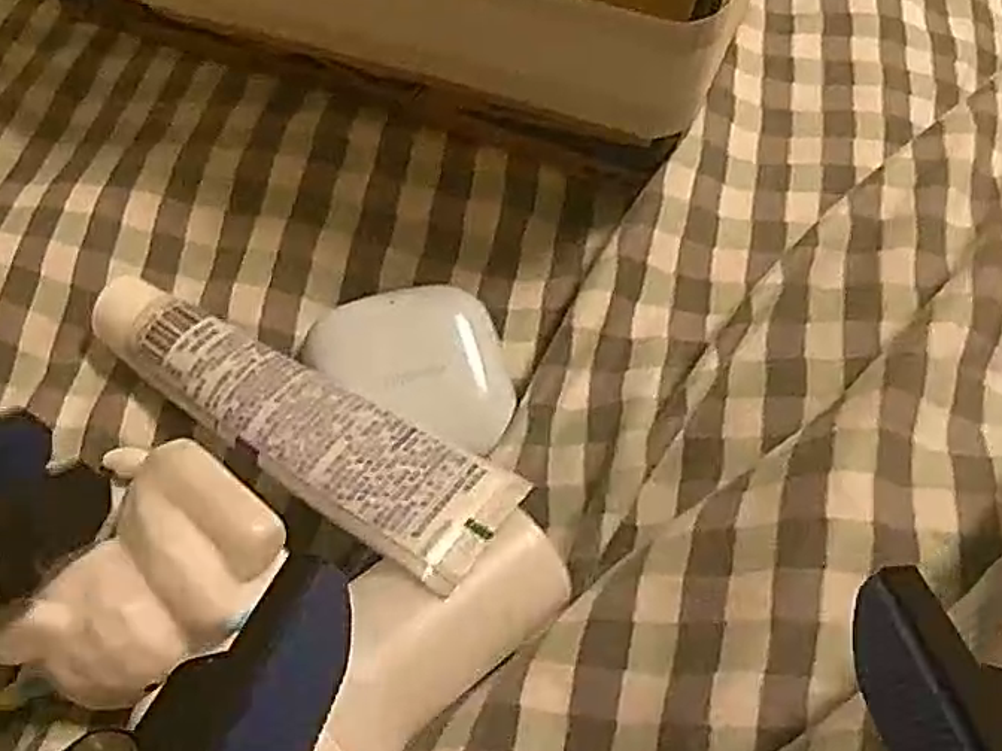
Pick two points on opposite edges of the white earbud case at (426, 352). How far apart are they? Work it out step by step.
Real size ~ 4.9 cm
Endpoints: (340, 305), (518, 402)
Size in pixels = sqrt((518 - 340)**2 + (402 - 305)**2) = 203 px
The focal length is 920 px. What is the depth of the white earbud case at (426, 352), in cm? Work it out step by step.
Depth = focal length * real size / size in pixels = 920 * 4.9 / 203 = 22.2 cm
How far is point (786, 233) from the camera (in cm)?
25.1
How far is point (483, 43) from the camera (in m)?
0.22
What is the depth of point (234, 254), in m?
0.23
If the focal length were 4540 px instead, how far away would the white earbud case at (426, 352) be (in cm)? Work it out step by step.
Depth = focal length * real size / size in pixels = 4540 * 4.9 / 203 = 109.6 cm
